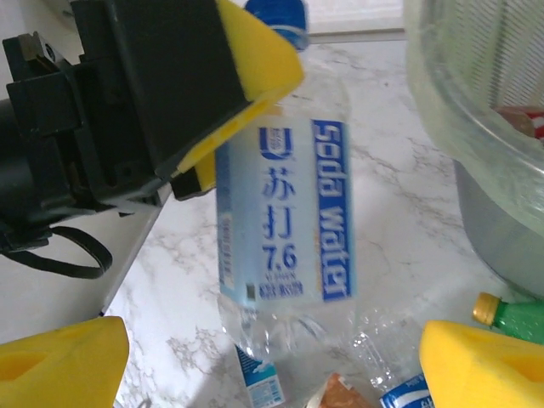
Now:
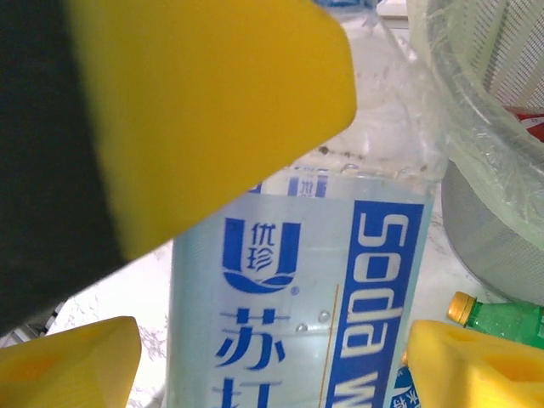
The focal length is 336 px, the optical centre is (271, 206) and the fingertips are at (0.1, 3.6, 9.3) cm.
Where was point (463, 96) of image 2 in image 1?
[454, 100]
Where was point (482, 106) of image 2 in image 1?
[472, 108]
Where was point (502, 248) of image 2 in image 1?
[518, 244]
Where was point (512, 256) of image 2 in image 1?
[528, 251]
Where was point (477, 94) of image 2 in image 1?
[466, 97]
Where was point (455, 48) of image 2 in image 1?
[445, 58]
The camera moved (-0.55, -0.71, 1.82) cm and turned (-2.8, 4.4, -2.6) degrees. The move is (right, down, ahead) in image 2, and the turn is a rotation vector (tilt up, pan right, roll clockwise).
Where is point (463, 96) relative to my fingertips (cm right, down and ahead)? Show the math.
Match in image 1: (454, 100)
Lens distortion: small
Corrected for the turn = (454, 100) rotated by (2.8, -4.4, 2.6) degrees = (429, 94)
Shift in x = 429 - 463 = -34 px
Pixels from centre = 429 - 271 = 158 px
Depth = (focal length · move right - pixels from centre · move ahead) / shift = (336 · (-0.55) - 158 · 1.82) / (-34) = (-184.8 - 287.56) / (-34) = -472.36 / (-34) = 13.9 cm
Right of the camera = (x - centre x) · depth / focal length = (463 - 271) · 13.9 / 336 = 7.9 cm
Down from the camera = (y - centre y) · depth / focal length = (96 - 206) · 13.9 / 336 = -4.6 cm
Offset = (right, down, depth) - fingertips = (7.9, -4.6, 13.9) - (0.1, 3.6, 9.3) = (7.8, -8.2, 4.6) cm
Between the fingers? no
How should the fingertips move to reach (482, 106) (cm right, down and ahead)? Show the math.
Match in image 1: (472, 108)
Lens distortion: small
Corrected for the turn = (472, 108) rotated by (2.8, -4.4, 2.6) degrees = (445, 103)
Shift in x = 445 - 482 = -37 px
Pixels from centre = 445 - 271 = 174 px
Depth = (focal length · move right - pixels from centre · move ahead) / shift = (336 · (-0.55) - 174 · 1.82) / (-37) = (-184.8 - 316.68) / (-37) = -501.48 / (-37) = 13.6 cm
Right of the camera = (x - centre x) · depth / focal length = (482 - 271) · 13.6 / 336 = 8.5 cm
Down from the camera = (y - centre y) · depth / focal length = (106 - 206) · 13.6 / 336 = -4.0 cm
Offset = (right, down, depth) - fingertips = (8.5, -4.0, 13.6) - (0.1, 3.6, 9.3) = (8.4, -7.6, 4.3) cm
Between the fingers? no
